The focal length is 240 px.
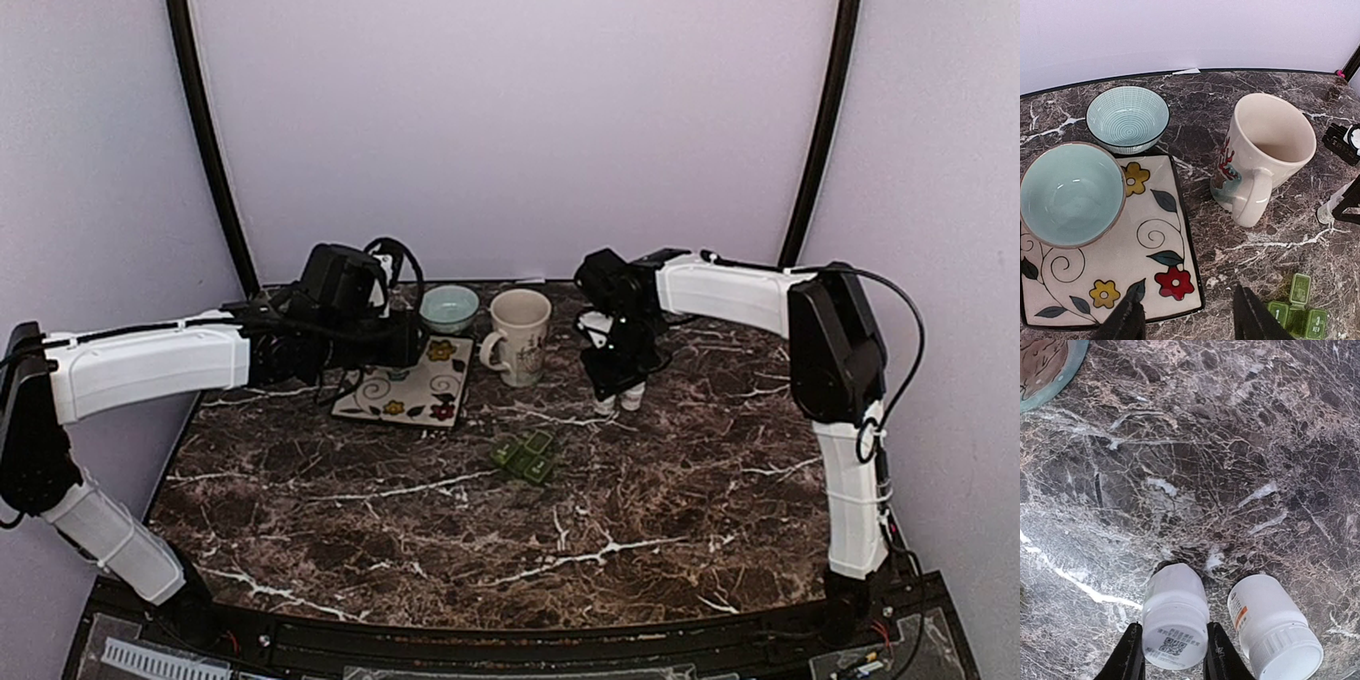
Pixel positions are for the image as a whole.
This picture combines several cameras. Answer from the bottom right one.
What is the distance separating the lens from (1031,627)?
5.13 inches

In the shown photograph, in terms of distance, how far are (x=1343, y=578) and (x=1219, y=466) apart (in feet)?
0.371

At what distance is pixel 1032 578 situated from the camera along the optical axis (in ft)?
0.400

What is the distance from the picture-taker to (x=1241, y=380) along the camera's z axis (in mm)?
106

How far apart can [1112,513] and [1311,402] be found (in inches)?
4.71

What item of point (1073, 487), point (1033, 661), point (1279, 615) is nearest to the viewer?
point (1279, 615)

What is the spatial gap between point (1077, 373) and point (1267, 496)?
0.116m

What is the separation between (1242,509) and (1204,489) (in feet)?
0.073

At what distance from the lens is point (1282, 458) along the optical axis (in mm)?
117

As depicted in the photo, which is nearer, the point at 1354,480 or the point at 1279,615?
the point at 1279,615

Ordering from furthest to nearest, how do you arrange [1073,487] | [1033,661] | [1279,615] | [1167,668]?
1. [1033,661]
2. [1073,487]
3. [1279,615]
4. [1167,668]

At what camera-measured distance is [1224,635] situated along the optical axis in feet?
0.262

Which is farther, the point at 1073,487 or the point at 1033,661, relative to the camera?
the point at 1033,661

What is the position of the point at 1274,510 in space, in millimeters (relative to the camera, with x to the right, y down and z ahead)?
(44, 0, 122)

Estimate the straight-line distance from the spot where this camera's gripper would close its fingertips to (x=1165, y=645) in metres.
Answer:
0.018

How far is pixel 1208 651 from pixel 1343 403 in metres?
0.142

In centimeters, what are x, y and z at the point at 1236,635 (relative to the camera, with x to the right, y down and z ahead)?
(3.0, 7.9, 13.9)

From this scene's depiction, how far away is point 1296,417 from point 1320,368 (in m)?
0.036

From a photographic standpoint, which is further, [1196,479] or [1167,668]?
[1196,479]

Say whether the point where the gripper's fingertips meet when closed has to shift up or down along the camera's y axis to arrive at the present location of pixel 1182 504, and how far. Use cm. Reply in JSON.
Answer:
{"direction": "up", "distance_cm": 5.5}

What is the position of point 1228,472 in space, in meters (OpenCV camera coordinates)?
(0.019, -0.018, 0.116)

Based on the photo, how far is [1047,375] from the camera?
0.256ft

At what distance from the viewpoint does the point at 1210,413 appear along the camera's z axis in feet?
0.359

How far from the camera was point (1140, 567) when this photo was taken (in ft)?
0.408

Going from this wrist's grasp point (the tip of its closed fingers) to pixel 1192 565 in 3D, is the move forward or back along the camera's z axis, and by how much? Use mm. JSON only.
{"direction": "forward", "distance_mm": 33}

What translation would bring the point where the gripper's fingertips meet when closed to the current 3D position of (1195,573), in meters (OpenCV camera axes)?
(0.009, -0.020, 0.026)

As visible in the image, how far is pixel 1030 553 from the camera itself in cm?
11.9
